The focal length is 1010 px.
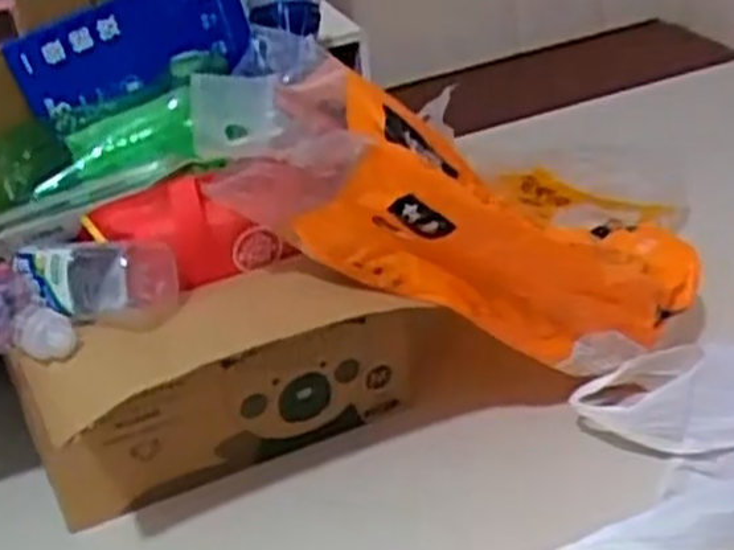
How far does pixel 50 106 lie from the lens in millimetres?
1034

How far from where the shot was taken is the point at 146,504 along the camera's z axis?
3.397 feet

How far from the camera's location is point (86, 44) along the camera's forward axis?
1034 mm

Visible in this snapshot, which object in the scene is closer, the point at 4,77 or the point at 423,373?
the point at 4,77

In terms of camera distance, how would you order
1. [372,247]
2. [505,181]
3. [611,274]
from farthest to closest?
[505,181], [611,274], [372,247]

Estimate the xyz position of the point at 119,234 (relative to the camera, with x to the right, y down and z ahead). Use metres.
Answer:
(-0.228, -0.037, 0.920)

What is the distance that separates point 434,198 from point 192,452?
0.402m

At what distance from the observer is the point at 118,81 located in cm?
107.4

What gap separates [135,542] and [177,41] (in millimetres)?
533

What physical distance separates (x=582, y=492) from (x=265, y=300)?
0.401 meters

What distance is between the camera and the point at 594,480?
1049mm

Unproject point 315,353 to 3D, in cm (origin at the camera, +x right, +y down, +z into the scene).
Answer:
(-5.3, 8.1, 104.1)

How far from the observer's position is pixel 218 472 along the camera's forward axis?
106.2 centimetres

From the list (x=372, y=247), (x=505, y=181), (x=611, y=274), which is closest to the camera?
(x=372, y=247)

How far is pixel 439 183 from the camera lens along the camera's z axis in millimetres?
835

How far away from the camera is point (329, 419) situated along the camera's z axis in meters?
1.087

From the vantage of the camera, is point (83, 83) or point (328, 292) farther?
point (83, 83)

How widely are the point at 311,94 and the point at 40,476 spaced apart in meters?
0.497

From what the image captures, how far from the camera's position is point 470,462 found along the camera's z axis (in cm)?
107.5

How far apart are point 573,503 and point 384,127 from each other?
0.440m

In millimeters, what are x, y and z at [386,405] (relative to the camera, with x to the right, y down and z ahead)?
(22, 146, 1133)

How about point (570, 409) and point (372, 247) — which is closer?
point (372, 247)

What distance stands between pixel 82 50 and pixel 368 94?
337 mm
